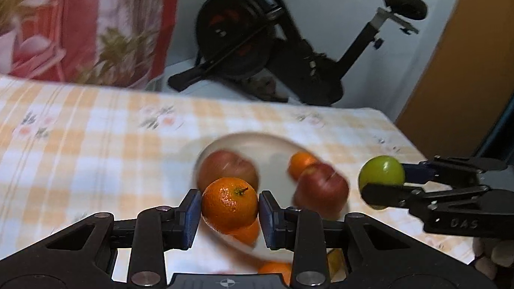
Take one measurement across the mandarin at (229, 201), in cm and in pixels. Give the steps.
Real size ≈ 2.9 cm
Opposite edges: (229, 233), (230, 177)
Size in pixels = sqrt((230 - 229)^2 + (233 - 177)^2) = 56 px
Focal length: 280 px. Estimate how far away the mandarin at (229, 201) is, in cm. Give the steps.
Depth = focal length * real size / size in pixels = 280 * 2.9 / 56 = 14.5 cm
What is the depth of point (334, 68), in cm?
116.6
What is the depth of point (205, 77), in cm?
155.1
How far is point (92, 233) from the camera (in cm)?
8.0
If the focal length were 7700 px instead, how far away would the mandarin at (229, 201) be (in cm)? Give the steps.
Depth = focal length * real size / size in pixels = 7700 * 2.9 / 56 = 398.8 cm
